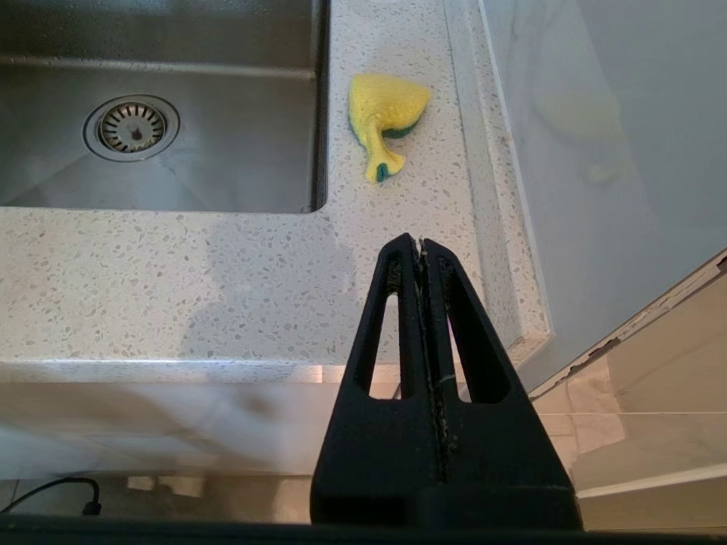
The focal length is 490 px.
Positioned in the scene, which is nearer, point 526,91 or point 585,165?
point 585,165

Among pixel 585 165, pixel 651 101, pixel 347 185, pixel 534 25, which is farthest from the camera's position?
pixel 347 185

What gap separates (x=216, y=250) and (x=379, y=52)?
221 millimetres

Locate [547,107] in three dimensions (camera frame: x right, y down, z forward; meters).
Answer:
(0.100, -0.089, 0.261)

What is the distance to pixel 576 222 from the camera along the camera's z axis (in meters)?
0.230

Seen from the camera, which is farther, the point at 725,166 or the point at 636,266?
the point at 636,266

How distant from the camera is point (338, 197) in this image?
325 millimetres

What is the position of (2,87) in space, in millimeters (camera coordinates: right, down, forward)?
(-464, -238, 628)

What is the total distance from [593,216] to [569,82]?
72mm

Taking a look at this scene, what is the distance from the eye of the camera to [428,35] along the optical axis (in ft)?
1.352

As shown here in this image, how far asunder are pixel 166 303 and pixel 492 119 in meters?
0.232

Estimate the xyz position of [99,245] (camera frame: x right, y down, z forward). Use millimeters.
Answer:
(-159, -16, 294)

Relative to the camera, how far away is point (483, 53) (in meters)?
0.342

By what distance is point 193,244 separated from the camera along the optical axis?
0.300 m

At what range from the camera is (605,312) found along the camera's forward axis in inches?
8.14

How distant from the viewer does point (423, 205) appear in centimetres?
32.8

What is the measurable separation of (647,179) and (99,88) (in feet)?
2.224

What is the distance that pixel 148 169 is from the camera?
58.5 centimetres

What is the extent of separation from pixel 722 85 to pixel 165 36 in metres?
0.650

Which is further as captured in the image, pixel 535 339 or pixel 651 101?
pixel 535 339

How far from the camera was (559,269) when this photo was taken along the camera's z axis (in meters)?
0.248

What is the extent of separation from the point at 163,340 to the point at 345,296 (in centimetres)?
10.5

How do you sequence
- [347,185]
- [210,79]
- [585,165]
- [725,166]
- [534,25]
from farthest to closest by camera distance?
[210,79]
[347,185]
[534,25]
[585,165]
[725,166]
